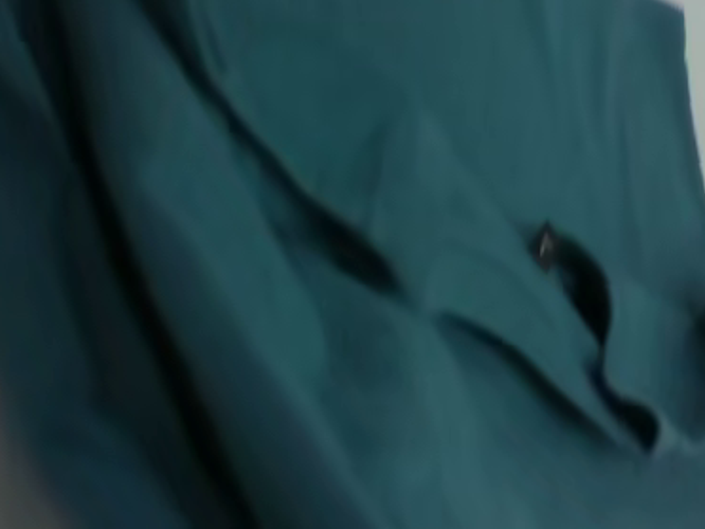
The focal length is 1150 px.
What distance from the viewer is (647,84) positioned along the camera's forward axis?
2.007 feet

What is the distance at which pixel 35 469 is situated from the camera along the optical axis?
21.9cm

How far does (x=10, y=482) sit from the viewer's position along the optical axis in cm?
21.7

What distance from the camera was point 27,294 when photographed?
0.223 meters
